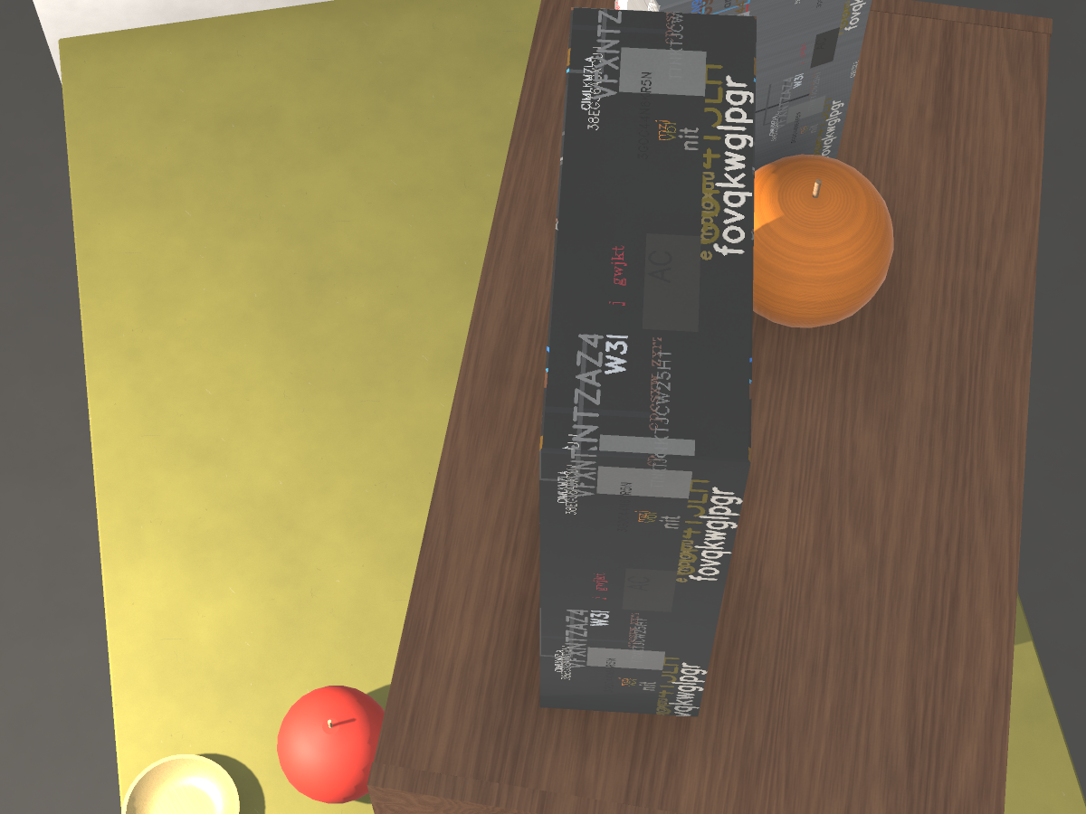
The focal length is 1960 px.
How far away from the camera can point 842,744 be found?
76.9cm

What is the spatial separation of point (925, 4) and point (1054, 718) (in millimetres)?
692

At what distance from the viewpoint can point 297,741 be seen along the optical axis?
1.37m

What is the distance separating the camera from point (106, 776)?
219.6cm

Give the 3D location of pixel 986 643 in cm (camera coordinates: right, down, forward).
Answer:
(17.9, 9.5, 78.9)

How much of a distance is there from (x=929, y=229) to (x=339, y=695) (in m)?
0.66

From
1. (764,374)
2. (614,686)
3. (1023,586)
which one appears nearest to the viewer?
(614,686)

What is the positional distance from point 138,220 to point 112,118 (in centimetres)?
11.2

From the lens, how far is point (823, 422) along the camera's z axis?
838mm

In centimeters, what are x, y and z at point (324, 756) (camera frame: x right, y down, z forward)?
(-15.2, 24.4, 136.5)

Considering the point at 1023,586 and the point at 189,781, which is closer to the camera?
the point at 189,781

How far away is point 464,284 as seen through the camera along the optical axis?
1638mm

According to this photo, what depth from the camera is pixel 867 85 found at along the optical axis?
0.92 metres

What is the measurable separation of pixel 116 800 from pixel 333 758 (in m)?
0.90

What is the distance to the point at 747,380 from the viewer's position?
59.2cm

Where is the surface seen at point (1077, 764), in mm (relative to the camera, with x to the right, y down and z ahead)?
(601, 403, 2203)

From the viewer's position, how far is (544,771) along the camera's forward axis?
764 mm

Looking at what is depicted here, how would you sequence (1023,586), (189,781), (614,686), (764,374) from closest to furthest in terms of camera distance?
(614,686)
(764,374)
(189,781)
(1023,586)

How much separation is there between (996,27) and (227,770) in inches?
31.70

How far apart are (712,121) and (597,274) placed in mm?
70

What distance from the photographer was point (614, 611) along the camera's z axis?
0.69m

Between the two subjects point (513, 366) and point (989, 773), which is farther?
point (513, 366)

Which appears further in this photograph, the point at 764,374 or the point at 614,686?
the point at 764,374
